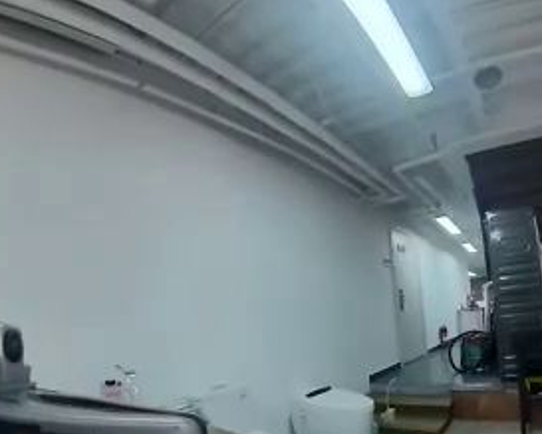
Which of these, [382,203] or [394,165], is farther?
[382,203]

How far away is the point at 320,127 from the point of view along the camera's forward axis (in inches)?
93.30

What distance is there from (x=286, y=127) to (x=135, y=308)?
160.3 centimetres

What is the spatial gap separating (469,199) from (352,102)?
2.514 meters

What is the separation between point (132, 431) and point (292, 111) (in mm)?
2252

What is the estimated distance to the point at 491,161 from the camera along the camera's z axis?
2672mm

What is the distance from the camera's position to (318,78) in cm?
229.4

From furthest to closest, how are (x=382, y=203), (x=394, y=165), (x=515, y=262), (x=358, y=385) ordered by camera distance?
(x=382, y=203), (x=394, y=165), (x=358, y=385), (x=515, y=262)

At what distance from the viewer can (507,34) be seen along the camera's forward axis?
1540mm

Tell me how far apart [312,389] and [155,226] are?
1.666 meters

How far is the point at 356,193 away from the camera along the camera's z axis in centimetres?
353.1

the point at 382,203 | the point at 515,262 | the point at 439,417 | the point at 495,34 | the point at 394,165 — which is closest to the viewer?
the point at 495,34

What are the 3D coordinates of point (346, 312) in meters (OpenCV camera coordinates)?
(0.707, 0.926, 2.786)

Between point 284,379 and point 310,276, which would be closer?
point 284,379

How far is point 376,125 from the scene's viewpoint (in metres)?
2.757

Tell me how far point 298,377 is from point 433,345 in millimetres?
3490

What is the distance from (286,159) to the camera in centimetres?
281.5

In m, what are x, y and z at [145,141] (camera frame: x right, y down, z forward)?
(-0.759, -0.462, 1.929)

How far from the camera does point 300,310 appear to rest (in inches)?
93.61

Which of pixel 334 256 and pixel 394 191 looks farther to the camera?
pixel 394 191

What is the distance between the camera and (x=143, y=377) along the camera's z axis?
1460mm

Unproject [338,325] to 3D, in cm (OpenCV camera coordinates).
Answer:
(59.4, 101.4, 264.4)

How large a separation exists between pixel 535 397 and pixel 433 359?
2.371m
